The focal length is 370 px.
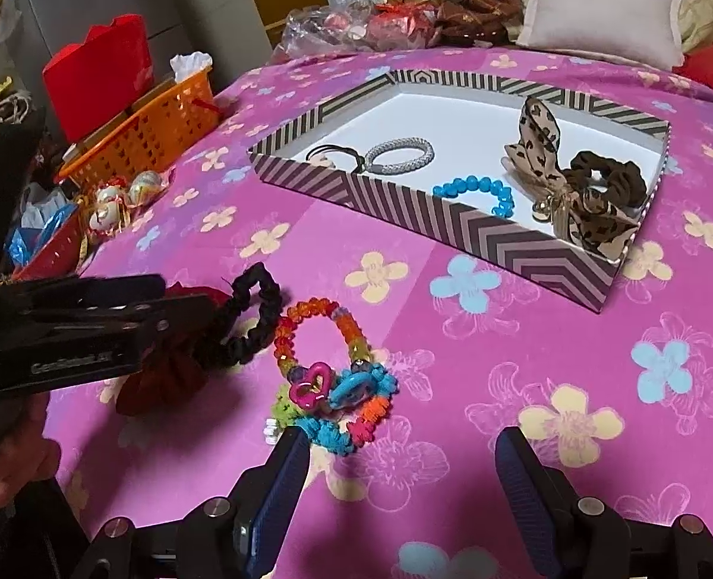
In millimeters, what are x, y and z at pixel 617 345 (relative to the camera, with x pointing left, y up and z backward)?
(-125, -23, -143)

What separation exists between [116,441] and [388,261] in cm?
21.7

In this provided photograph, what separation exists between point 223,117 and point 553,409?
0.718 m

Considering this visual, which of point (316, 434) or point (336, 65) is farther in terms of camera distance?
point (336, 65)

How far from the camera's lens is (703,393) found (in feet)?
0.359

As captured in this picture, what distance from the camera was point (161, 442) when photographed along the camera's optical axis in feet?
0.598

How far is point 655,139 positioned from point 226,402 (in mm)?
395

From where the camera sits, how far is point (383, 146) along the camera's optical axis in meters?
0.317

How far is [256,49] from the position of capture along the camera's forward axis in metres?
1.325

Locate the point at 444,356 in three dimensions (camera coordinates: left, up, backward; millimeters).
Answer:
(-42, -32, -169)

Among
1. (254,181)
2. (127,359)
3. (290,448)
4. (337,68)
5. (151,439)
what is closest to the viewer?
(290,448)

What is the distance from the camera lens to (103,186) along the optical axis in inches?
17.34

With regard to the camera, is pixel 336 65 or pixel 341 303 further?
pixel 336 65

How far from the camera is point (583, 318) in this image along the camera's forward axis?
158 millimetres

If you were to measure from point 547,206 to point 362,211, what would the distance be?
12.7cm

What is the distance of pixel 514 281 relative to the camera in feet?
0.611

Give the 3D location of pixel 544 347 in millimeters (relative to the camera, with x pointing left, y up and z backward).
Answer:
(-88, -26, -155)

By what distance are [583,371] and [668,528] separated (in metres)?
0.099

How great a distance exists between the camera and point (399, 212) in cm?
22.7

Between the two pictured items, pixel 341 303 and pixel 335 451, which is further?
pixel 341 303

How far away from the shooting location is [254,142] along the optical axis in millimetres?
436

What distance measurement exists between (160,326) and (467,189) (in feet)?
0.699

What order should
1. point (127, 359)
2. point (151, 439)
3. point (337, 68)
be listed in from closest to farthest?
1. point (127, 359)
2. point (151, 439)
3. point (337, 68)
